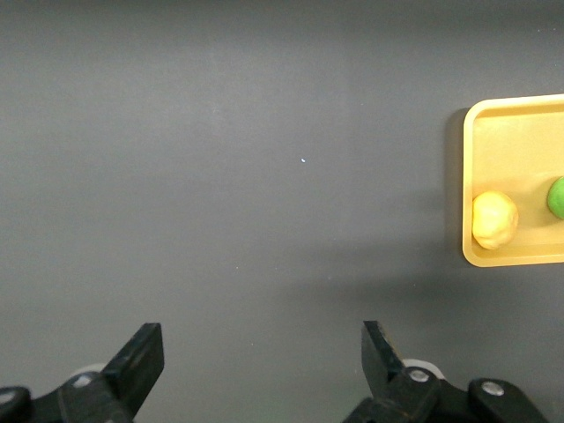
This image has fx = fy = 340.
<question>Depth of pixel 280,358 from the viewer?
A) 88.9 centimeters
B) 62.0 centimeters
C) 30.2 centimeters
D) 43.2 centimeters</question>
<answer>B</answer>
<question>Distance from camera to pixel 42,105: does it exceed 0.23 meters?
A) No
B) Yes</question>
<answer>B</answer>
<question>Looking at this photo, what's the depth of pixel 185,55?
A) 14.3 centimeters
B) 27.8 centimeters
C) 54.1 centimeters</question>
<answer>C</answer>
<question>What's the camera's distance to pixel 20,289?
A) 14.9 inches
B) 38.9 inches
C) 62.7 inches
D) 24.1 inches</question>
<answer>D</answer>
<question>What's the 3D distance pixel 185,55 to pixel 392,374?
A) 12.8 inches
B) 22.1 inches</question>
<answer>B</answer>
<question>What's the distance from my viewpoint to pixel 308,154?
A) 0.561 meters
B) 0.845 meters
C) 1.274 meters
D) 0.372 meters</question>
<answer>A</answer>
